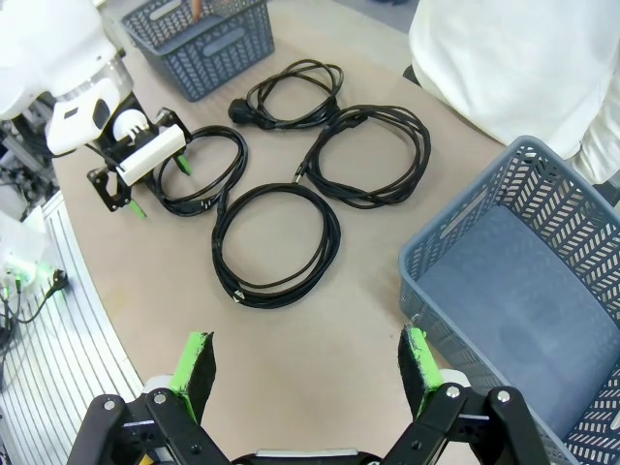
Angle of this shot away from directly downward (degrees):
27°
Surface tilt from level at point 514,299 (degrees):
1°
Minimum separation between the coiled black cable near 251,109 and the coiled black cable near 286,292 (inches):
3.8 inches
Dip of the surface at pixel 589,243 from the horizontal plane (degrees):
87°
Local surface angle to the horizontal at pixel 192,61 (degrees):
87°
